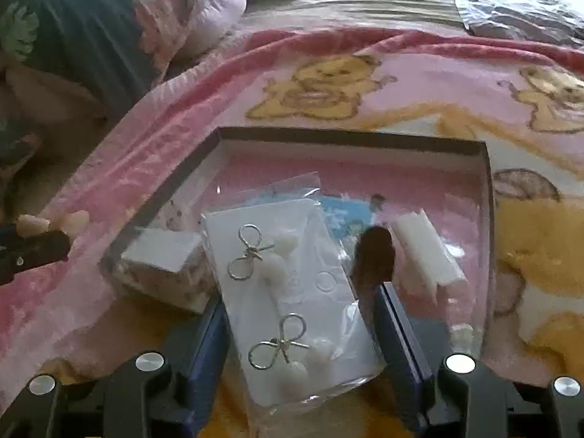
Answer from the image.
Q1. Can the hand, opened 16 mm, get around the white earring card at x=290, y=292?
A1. no

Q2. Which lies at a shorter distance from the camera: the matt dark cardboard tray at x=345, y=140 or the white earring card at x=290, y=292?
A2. the white earring card

